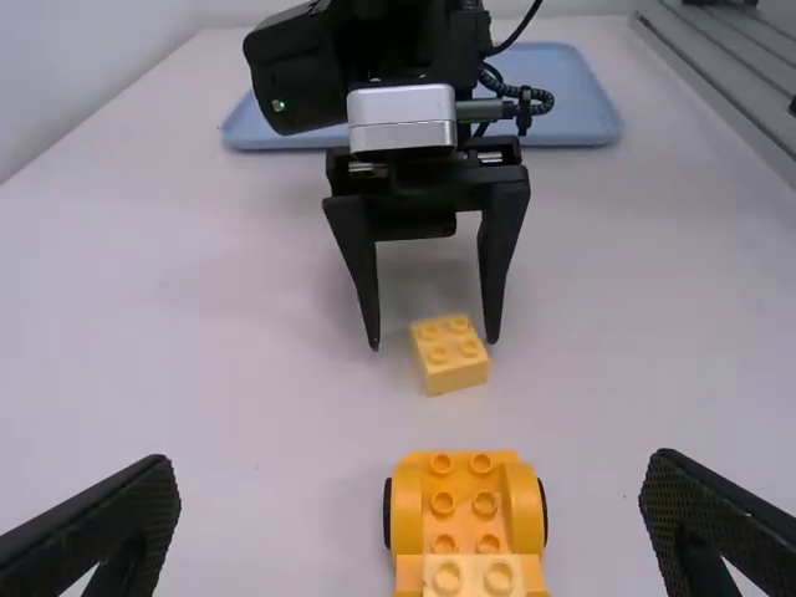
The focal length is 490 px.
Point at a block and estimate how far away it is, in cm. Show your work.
Position in the image: (449, 348)
Edges: (442, 318), (460, 389)
Span in pixels = sqrt((460 - 442)^2 + (389 - 318)^2) = 73 px
Physical span ≈ 3.9 cm
Depth = focal length * physical span / span in pixels = 490 * 3.9 / 73 = 26.2 cm
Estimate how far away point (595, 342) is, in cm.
27.0
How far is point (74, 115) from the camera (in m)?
0.538
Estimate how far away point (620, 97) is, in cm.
51.8
